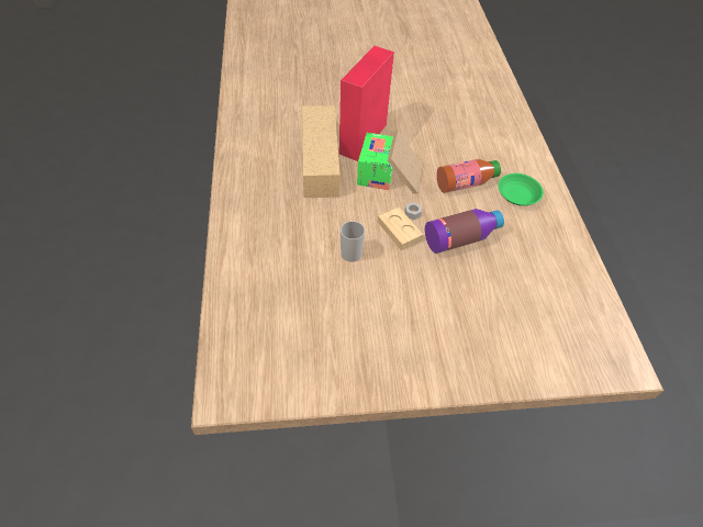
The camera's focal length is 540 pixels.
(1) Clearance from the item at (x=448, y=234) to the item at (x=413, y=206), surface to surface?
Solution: Approximately 4.0 cm.
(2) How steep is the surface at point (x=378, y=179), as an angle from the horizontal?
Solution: Approximately 90°.
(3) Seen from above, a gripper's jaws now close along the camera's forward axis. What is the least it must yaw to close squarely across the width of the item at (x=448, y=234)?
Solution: Approximately 21°.
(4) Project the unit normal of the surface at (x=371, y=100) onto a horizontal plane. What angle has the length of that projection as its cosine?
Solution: Approximately 0°.
